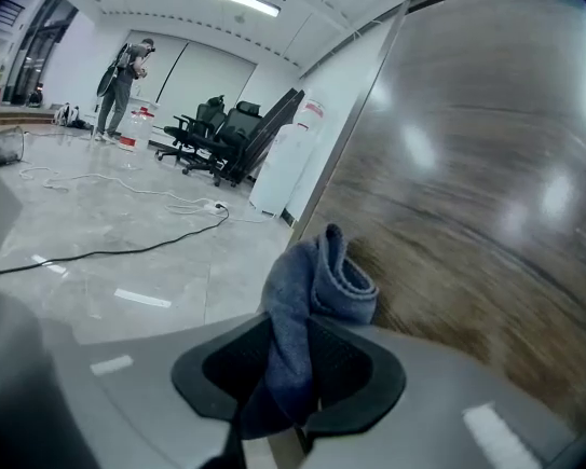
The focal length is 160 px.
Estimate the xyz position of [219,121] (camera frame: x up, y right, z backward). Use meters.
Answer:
(1.772, -1.146, -2.100)

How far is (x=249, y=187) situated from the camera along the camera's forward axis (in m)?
2.463

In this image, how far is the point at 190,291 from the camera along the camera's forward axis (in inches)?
15.55

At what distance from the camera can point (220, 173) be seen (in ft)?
6.154

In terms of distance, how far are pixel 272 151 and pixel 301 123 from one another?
366mm

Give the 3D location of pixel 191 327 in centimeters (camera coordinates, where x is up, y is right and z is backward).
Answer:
(-21.5, -23.6, -30.8)

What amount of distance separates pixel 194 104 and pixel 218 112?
126.7 cm

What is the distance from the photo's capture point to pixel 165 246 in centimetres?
49.4

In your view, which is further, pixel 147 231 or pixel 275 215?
pixel 275 215

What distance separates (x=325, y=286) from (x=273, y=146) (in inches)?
62.12

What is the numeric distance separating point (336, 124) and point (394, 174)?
1424 millimetres

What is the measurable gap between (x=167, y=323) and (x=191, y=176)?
1.699 meters

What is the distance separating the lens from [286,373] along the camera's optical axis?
8.4 centimetres

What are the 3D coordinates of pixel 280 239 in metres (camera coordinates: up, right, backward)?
(-0.035, -0.085, -1.057)

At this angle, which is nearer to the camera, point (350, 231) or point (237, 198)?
point (350, 231)

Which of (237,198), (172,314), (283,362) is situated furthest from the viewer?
(237,198)

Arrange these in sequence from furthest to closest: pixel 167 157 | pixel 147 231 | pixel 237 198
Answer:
pixel 167 157 → pixel 237 198 → pixel 147 231

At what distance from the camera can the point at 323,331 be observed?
0.082 m

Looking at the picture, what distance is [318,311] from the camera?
98 mm

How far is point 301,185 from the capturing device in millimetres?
1423

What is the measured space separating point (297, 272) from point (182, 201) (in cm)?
107.0

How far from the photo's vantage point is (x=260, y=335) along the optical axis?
8.5 cm

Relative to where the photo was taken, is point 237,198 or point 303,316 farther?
point 237,198
